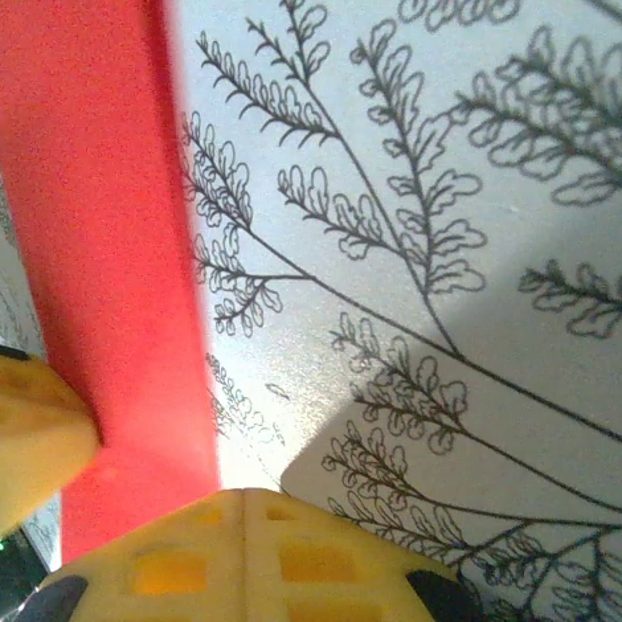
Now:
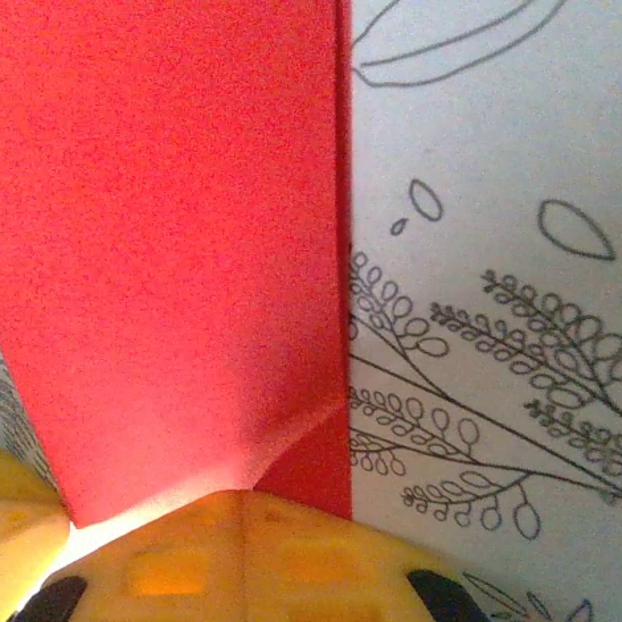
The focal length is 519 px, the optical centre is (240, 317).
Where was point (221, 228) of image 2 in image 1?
[88, 292]
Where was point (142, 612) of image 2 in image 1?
on the gripper
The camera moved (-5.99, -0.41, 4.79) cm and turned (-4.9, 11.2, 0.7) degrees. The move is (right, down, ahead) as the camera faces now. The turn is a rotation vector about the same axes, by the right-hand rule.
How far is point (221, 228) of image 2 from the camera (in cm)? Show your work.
Match in image 1: (88, 292)
Lens distortion: small
Corrected for the turn = (88, 292) rotated by (4.9, -11.2, -0.7) degrees = (-33, 246)
Shift in x = -33 - 221 = -254 px
Pixels from centre = -33 - 240 = -273 px
Depth = (focal length · move right - pixels from centre · move ahead) / shift = (519 · (-5.99) - (-273) · 4.79) / (-254) = (-3108.81 - (-1307.67)) / (-254) = -1801.14 / (-254) = 7.1 cm
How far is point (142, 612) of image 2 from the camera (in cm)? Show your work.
Match in image 1: it moves with the camera, so can't triangulate
Depth ≈ 5.8 cm
